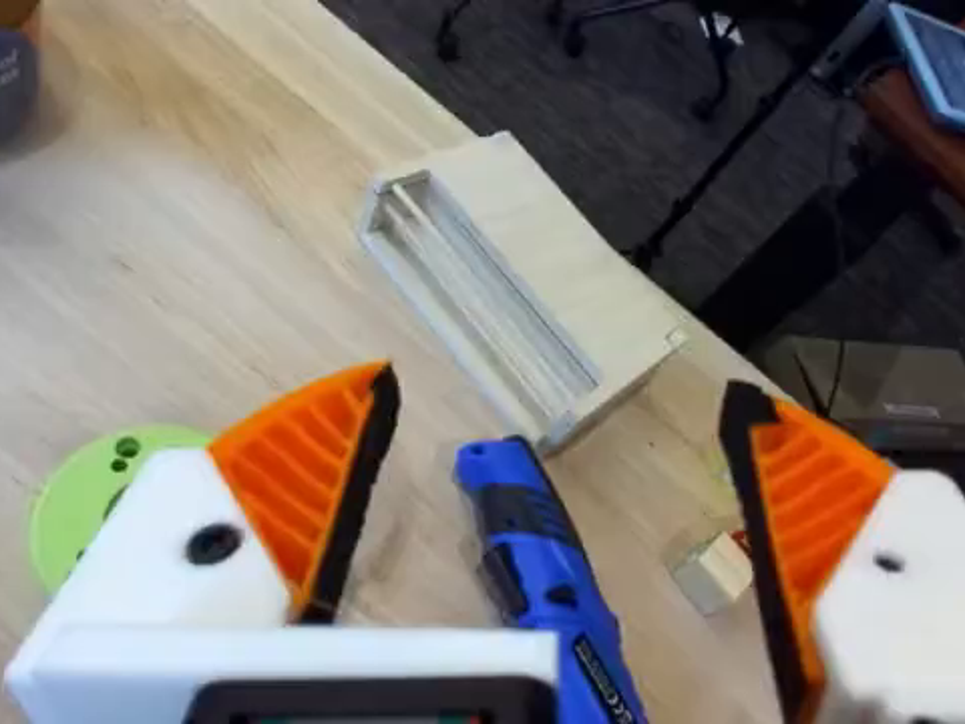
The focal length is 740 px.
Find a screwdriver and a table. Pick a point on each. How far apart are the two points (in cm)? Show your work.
Screwdriver: at (539, 568), depth ~ 35.4 cm
Table: at (73, 282), depth ~ 37.0 cm
Gap in the image plane ~ 27.3 cm
Depth gap = 37.0 - 35.4 = 1.6 cm
Distance = sqrt(gap in the image plane**2 + depth gap**2) = sqrt(27.3**2 + 1.6**2) = 27.3 cm
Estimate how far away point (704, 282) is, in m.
1.985
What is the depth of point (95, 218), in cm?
39.3
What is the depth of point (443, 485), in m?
0.396
